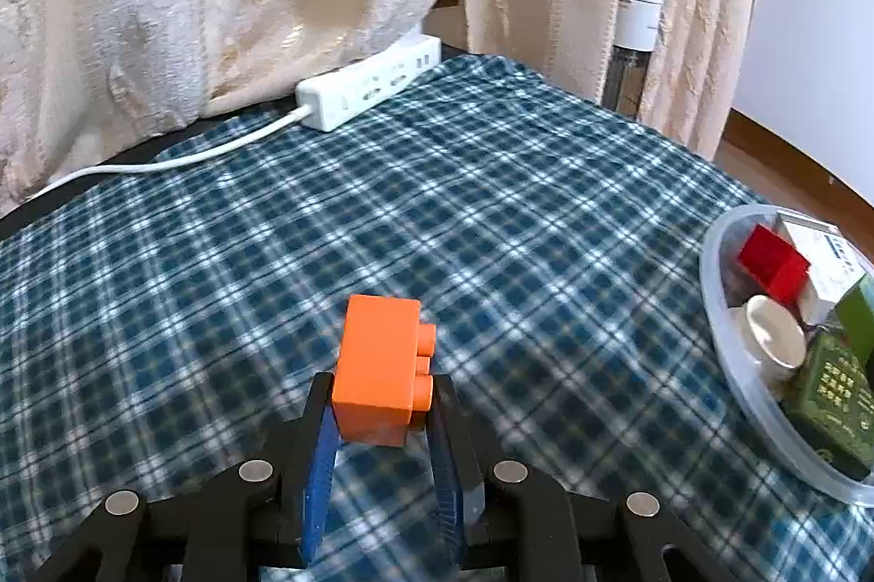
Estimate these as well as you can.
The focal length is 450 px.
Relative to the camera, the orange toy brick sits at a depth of 103 mm.
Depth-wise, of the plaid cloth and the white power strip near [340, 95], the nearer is the plaid cloth.
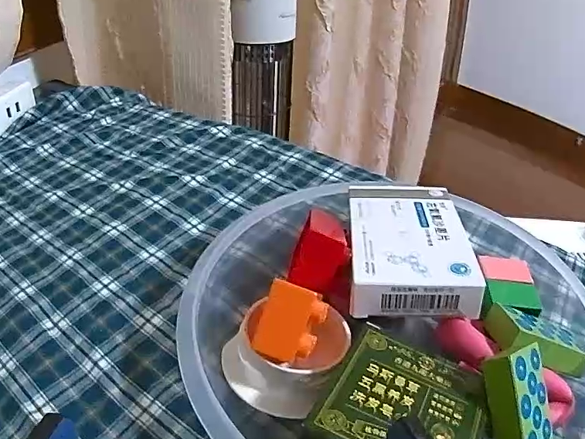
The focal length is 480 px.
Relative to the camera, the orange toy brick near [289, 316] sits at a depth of 202 mm.
